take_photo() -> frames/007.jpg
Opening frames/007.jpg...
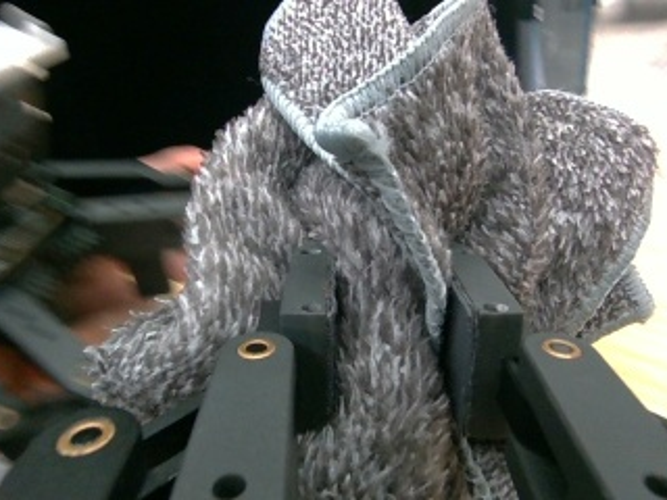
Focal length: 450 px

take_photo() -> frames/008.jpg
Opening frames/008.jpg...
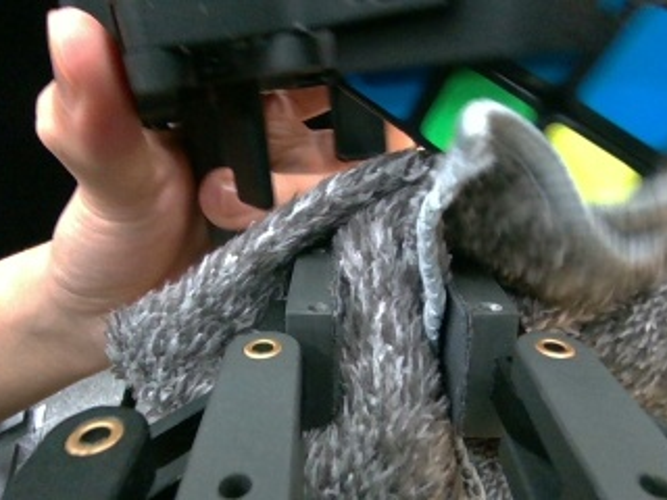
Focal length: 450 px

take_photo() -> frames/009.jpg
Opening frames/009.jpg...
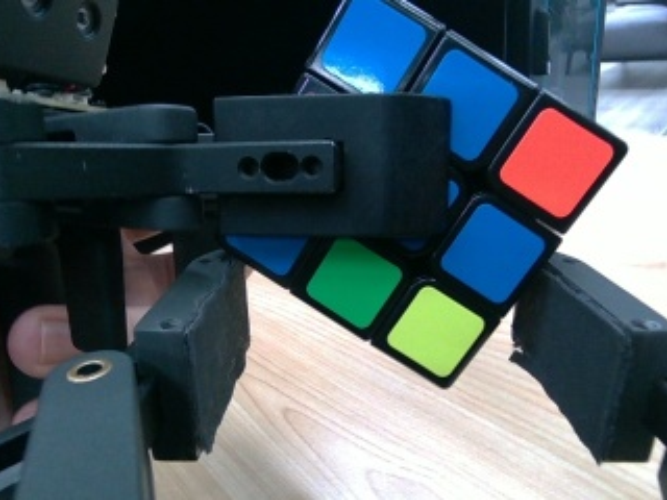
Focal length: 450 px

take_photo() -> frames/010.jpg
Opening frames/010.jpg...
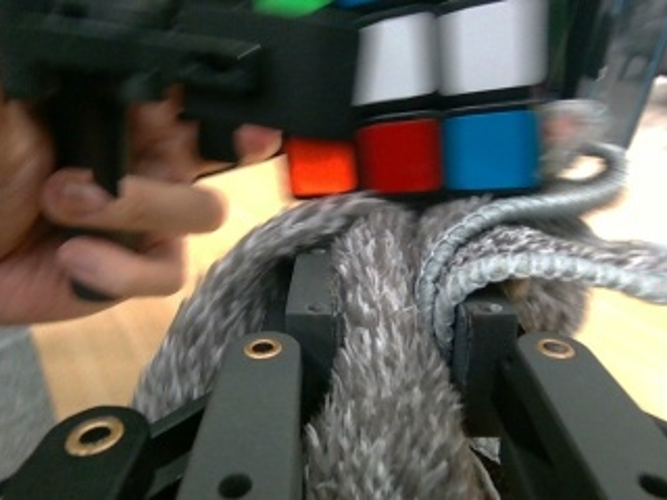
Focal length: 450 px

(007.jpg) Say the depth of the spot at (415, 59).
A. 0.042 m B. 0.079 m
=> B
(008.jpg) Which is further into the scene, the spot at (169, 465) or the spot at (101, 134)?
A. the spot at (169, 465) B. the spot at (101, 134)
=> B
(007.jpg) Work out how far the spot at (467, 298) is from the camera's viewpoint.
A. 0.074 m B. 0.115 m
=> A
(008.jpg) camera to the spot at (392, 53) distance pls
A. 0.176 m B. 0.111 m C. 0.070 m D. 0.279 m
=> C
